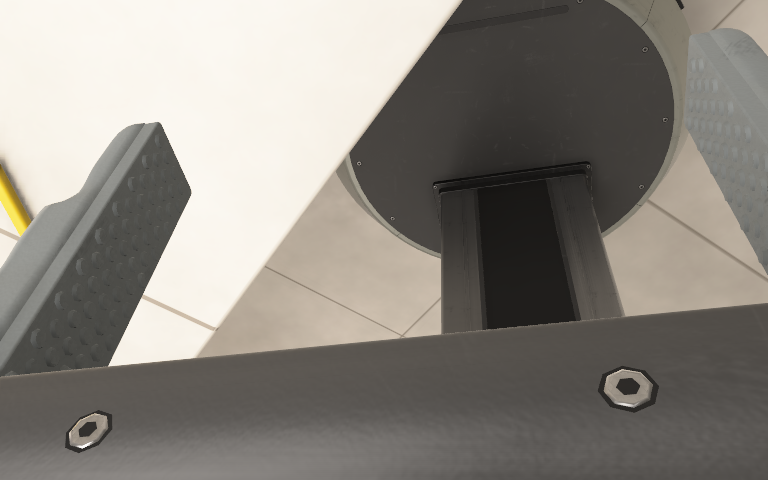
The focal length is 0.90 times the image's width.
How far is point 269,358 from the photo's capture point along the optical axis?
0.070 m

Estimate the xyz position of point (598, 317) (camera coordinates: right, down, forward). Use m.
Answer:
(0.242, 0.087, 0.782)

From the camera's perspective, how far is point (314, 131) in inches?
15.63

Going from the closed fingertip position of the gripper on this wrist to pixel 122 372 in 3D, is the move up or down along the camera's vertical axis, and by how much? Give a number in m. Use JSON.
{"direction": "down", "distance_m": 0.040}

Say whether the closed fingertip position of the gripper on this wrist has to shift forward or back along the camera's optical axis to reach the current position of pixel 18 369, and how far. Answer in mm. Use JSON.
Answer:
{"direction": "back", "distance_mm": 49}

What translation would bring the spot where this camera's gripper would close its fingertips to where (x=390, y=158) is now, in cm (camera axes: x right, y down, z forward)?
(0.3, -9.4, 87.2)

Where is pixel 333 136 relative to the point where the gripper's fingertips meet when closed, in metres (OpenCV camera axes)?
(-0.036, -0.034, 0.248)

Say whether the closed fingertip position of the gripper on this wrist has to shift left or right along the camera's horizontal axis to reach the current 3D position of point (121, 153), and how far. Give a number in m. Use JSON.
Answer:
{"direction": "left", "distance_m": 0.061}

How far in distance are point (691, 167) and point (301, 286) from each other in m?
0.833

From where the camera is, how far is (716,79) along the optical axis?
4.77 inches

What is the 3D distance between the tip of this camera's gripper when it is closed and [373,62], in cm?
22.9

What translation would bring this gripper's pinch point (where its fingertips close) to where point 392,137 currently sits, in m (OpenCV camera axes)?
(0.006, -0.122, 0.849)

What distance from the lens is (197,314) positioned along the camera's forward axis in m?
0.498

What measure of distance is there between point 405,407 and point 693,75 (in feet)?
0.342

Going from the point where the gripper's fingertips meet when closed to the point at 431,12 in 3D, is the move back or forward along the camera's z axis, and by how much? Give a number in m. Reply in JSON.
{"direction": "forward", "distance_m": 0.199}

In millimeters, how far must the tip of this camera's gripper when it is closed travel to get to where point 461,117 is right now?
841

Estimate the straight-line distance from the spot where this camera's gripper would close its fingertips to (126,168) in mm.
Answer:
61

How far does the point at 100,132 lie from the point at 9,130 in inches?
2.17

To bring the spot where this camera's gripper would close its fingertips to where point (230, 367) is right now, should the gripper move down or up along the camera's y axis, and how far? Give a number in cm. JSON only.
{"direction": "down", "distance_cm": 3.9}

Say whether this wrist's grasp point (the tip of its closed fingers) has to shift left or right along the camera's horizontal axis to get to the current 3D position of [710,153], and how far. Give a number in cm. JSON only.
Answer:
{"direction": "right", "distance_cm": 5.4}
